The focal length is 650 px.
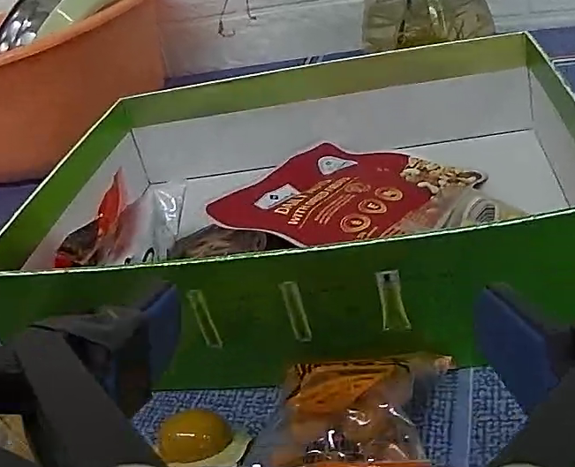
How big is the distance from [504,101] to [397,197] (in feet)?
0.389

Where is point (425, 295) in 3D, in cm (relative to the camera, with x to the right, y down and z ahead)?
(4.9, 2.3, 23.5)

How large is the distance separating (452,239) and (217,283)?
3.42 inches

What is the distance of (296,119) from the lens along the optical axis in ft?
1.397

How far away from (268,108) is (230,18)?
0.924 ft

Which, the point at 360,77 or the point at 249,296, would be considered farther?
the point at 360,77

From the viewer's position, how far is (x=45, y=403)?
75mm

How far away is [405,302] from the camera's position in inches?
9.38

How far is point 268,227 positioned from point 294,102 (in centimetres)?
12.6

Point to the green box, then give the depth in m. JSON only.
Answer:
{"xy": [297, 301], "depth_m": 0.244}

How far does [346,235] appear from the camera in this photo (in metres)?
0.312

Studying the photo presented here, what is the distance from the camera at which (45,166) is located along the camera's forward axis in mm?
516

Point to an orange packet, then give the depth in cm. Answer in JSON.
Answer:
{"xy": [354, 416], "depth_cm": 20.2}

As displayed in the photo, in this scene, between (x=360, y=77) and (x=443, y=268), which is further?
(x=360, y=77)

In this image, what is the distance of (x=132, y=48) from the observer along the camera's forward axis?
1.812 feet

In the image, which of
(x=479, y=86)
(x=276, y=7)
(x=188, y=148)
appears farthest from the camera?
(x=276, y=7)

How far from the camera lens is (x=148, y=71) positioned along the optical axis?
0.592 m

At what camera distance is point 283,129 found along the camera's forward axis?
0.430 metres

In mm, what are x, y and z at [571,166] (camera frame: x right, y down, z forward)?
(141, -30, 304)
